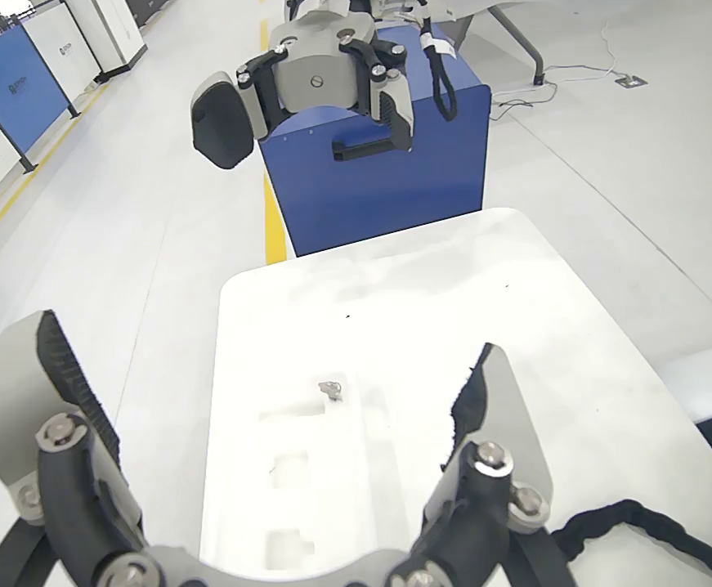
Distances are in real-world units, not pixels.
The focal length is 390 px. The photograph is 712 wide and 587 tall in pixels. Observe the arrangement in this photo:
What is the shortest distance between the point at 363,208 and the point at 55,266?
222.9cm

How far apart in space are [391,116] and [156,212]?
242.1cm

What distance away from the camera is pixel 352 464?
459mm

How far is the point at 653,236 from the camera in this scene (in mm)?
1589

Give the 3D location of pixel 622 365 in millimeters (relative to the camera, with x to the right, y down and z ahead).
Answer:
(338, 93, 551)

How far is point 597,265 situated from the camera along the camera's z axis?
153.7cm

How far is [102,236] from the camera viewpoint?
2226mm

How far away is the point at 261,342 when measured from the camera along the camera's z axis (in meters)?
0.663

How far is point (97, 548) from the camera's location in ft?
0.183

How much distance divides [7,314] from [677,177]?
3276 mm

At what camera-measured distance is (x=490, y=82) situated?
8.814ft

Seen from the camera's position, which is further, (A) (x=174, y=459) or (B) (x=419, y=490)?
(A) (x=174, y=459)

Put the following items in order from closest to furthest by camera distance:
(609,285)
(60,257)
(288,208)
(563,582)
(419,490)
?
(563,582)
(419,490)
(288,208)
(609,285)
(60,257)

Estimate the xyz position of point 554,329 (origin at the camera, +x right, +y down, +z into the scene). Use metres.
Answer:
(0.278, 0.053, 0.606)

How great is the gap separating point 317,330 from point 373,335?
0.308 ft

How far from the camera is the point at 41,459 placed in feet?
0.210

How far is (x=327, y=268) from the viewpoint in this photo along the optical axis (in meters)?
0.778

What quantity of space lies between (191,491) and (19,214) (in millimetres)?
3061

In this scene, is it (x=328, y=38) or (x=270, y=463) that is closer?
(x=328, y=38)

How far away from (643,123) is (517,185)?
73.4cm

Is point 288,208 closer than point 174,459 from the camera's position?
Yes

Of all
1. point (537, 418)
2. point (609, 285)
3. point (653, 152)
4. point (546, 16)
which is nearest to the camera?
point (537, 418)

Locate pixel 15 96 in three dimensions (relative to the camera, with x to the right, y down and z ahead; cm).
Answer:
(-334.8, -201.5, 336.3)
